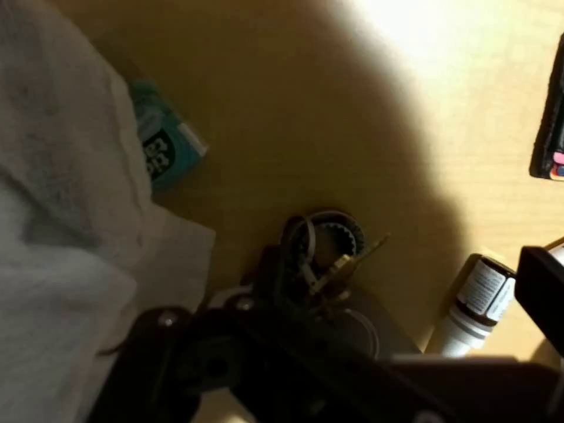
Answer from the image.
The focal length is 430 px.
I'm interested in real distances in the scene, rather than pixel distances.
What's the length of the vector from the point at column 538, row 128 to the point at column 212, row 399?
Straight line: 0.249 meters.
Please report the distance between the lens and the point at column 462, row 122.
The point at column 462, row 122 sits about 0.232 meters away.
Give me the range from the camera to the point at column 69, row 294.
It's 0.123 meters away.
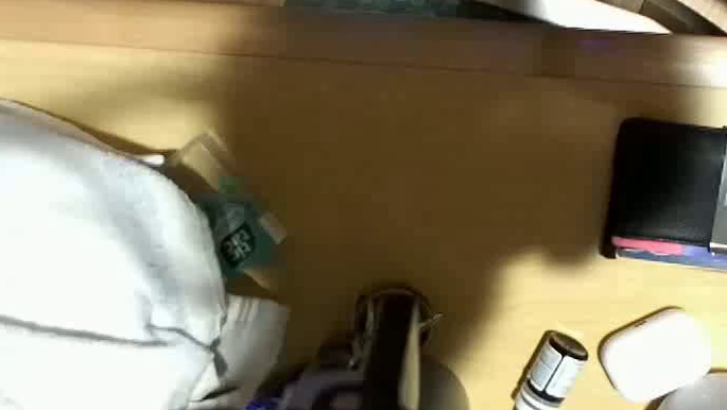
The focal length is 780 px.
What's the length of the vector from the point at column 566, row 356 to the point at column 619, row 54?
Straight line: 0.171 meters.
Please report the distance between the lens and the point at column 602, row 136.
The point at column 602, row 136 sits about 0.421 meters away.
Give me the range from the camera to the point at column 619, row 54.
It's 0.410 meters away.
